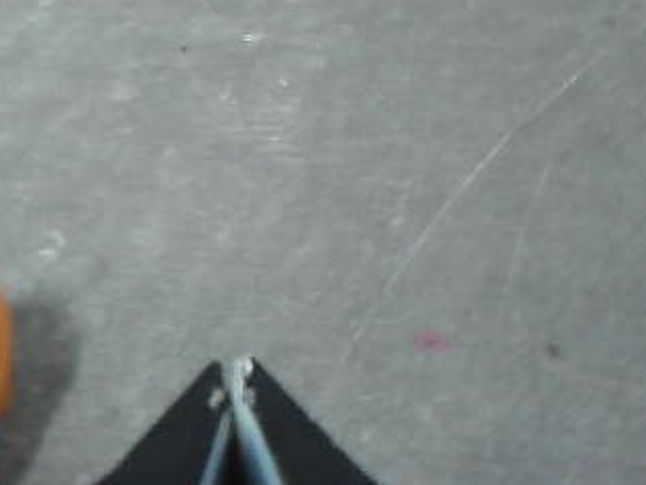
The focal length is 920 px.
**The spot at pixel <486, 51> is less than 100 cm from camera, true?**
yes

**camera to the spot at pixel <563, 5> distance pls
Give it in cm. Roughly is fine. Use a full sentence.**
The z-distance from the camera to the spot at pixel <563, 5> is 50 cm.

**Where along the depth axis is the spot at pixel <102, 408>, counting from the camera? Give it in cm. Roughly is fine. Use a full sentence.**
The distance between the lens and the spot at pixel <102, 408> is 29 cm.

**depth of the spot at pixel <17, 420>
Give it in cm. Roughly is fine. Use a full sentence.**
The depth of the spot at pixel <17, 420> is 29 cm.

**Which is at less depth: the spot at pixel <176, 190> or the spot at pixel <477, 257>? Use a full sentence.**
When the spot at pixel <176, 190> and the spot at pixel <477, 257> are compared by distance to the camera, the closer is the spot at pixel <477, 257>.

